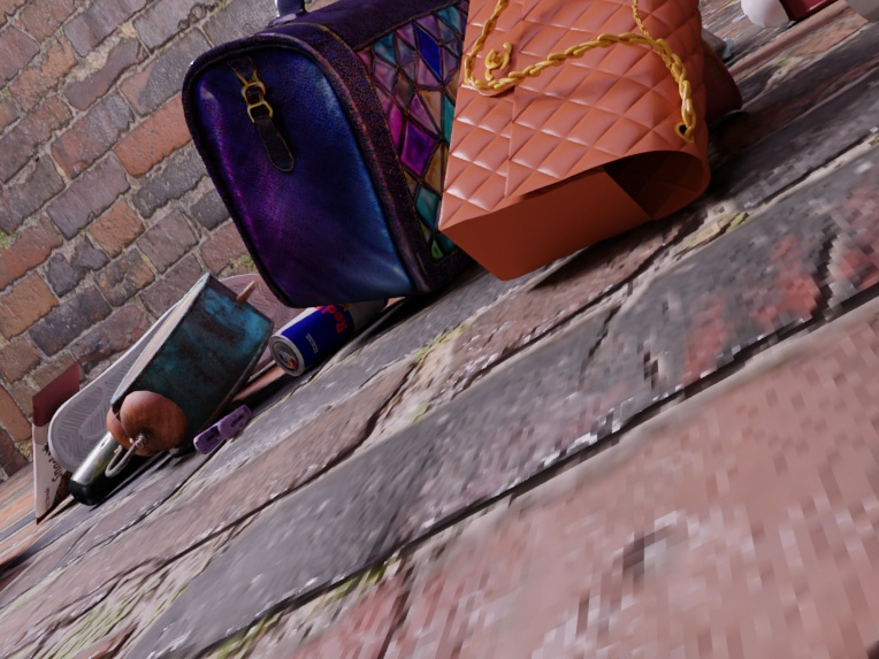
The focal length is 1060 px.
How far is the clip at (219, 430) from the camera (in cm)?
64.3
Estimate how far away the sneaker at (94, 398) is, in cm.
90.0
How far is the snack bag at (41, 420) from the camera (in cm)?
90.3
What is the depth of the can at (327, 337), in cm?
72.5
